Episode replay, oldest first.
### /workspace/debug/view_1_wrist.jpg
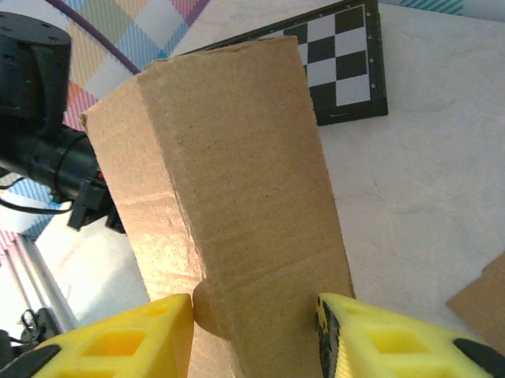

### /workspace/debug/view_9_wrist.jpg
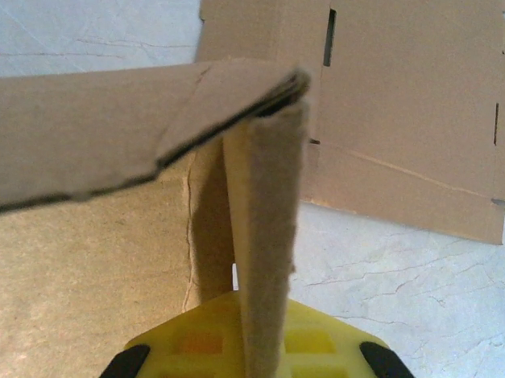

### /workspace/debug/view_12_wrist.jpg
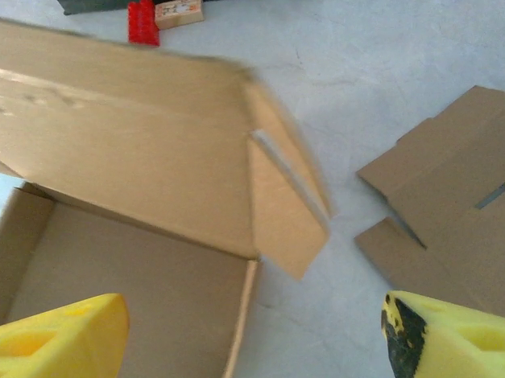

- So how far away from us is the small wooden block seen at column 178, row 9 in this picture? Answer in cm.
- 38.0 cm
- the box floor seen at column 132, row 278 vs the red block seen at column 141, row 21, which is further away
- the red block
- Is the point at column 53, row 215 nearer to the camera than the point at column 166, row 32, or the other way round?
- the point at column 53, row 215
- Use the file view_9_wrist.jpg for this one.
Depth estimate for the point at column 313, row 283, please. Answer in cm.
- 19.8 cm
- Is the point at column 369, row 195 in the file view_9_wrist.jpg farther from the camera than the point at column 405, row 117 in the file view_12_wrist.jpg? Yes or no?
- no
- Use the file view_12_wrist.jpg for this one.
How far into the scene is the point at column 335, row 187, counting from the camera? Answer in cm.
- 27.7 cm
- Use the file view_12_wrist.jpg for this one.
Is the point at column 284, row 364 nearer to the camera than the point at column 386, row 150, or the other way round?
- the point at column 284, row 364
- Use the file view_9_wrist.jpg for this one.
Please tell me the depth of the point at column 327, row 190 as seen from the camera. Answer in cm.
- 19.5 cm
